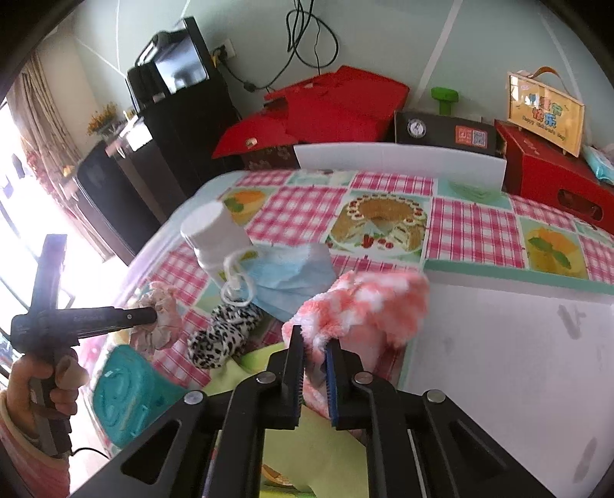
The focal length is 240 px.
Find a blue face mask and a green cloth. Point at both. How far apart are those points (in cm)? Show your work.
Blue face mask: at (284, 277), depth: about 18.9 cm
Green cloth: at (321, 459), depth: about 10.9 cm
Gap in the image plane: about 11.2 cm
Depth gap = 18.9 - 10.9 = 8.0 cm
Distance = sqrt(gap in the image plane^2 + depth gap^2) = sqrt(11.2^2 + 8.0^2) = 13.8 cm
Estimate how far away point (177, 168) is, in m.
0.573
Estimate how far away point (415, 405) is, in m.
0.064
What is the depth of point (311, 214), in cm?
32.0
